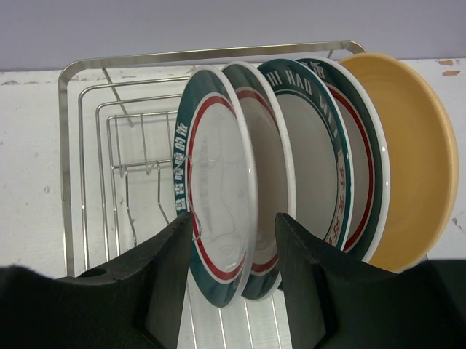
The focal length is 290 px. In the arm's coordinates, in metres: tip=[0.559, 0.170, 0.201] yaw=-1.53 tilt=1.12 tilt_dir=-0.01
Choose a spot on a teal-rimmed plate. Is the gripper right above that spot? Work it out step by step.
Teal-rimmed plate: at (214, 174)
Spot straight below the gripper: (223, 234)
Offset right in the image ~ -0.008 m
Offset up in the image ~ 0.053 m
Image right, in the arm's axes = (cos(yaw), sin(yaw)) = (cos(-1.53), sin(-1.53)) = (0.041, -0.999)
Image up, in the arm's axes = (-sin(yaw), cos(yaw)) = (0.999, 0.041)
Move = offset right * image right + offset up * image up = -0.008 * (0.041, -0.999) + 0.053 * (0.999, 0.041) = (0.053, 0.010) m
Target = tip + move = (0.559, 0.170) + (0.053, 0.010) = (0.612, 0.180) m
Length of the move = sqrt(0.053**2 + 0.010**2) = 0.054 m
Lined up (within 0.02 m)? 0.054 >= 0.02, so no
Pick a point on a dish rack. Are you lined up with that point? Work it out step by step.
Dish rack: at (117, 120)
Spot straight below the gripper: (223, 234)
Offset right in the image ~ -0.130 m
Offset up in the image ~ 0.151 m
Image right, in the arm's axes = (cos(yaw), sin(yaw)) = (cos(-1.53), sin(-1.53)) = (0.041, -0.999)
Image up, in the arm's axes = (-sin(yaw), cos(yaw)) = (0.999, 0.041)
Move = offset right * image right + offset up * image up = -0.130 * (0.041, -0.999) + 0.151 * (0.999, 0.041) = (0.146, 0.136) m
Target = tip + move = (0.559, 0.170) + (0.146, 0.136) = (0.705, 0.306) m
Length of the move = sqrt(0.146**2 + 0.136**2) = 0.200 m
Lined up (within 0.02 m)? 0.200 >= 0.02, so no
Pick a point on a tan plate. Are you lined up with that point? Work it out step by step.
Tan plate: at (421, 142)
Spot straight below the gripper: (223, 234)
Offset right in the image ~ 0.135 m
Offset up in the image ~ 0.059 m
Image right, in the arm's axes = (cos(yaw), sin(yaw)) = (cos(-1.53), sin(-1.53)) = (0.041, -0.999)
Image up, in the arm's axes = (-sin(yaw), cos(yaw)) = (0.999, 0.041)
Move = offset right * image right + offset up * image up = 0.135 * (0.041, -0.999) + 0.059 * (0.999, 0.041) = (0.064, -0.132) m
Target = tip + move = (0.559, 0.170) + (0.064, -0.132) = (0.623, 0.038) m
Length of the move = sqrt(0.064**2 + (-0.132)**2) = 0.147 m
Lined up (within 0.02 m)? 0.147 >= 0.02, so no
